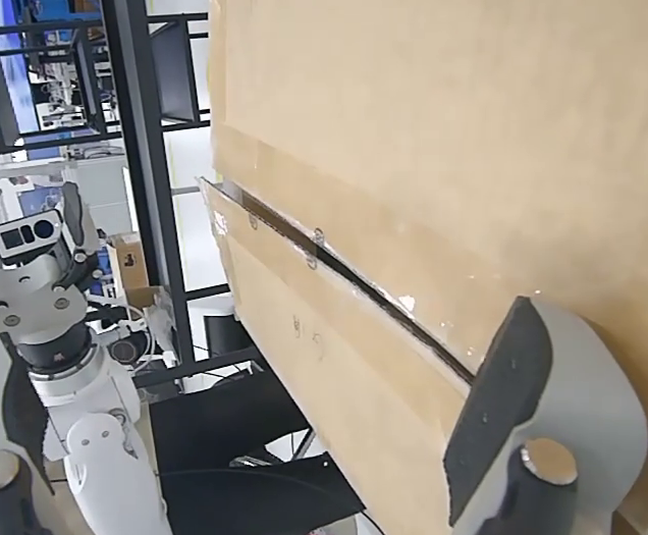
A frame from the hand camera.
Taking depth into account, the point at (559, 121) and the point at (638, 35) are two centimetres apart.
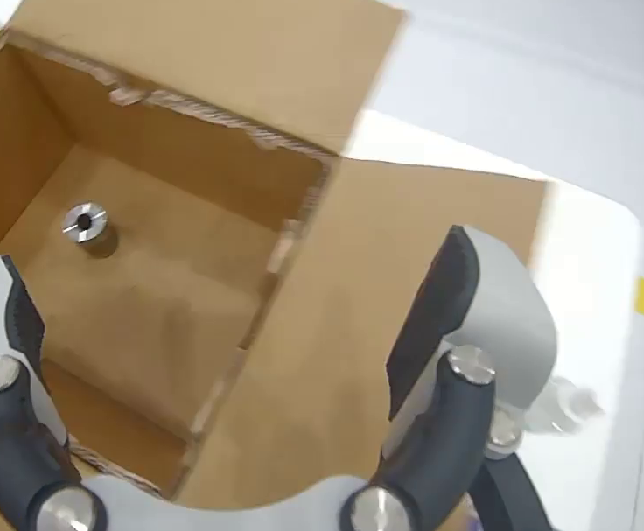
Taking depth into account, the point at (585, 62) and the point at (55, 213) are one hundred sixty-two centimetres apart.
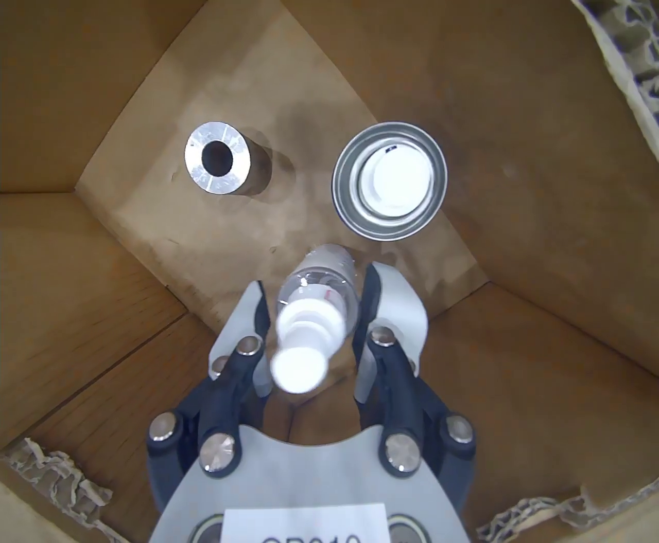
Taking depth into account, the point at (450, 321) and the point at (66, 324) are twenty-six centimetres apart.
